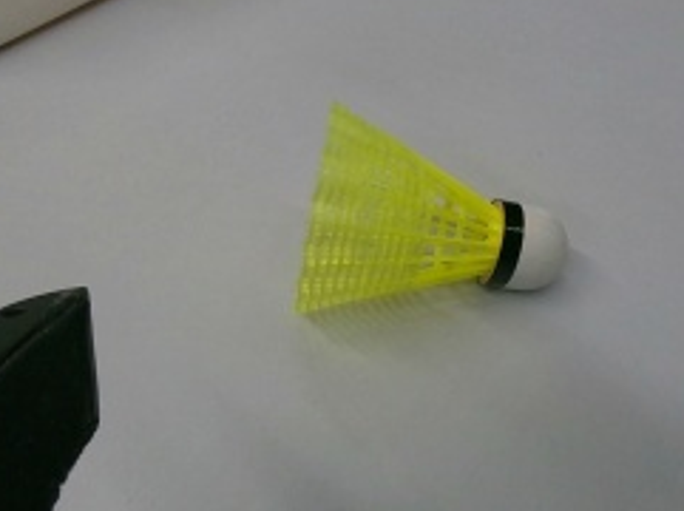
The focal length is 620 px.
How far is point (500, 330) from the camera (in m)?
0.18
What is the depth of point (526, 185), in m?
0.22
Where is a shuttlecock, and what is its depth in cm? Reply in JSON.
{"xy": [412, 222], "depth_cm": 17.7}
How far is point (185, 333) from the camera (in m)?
0.20
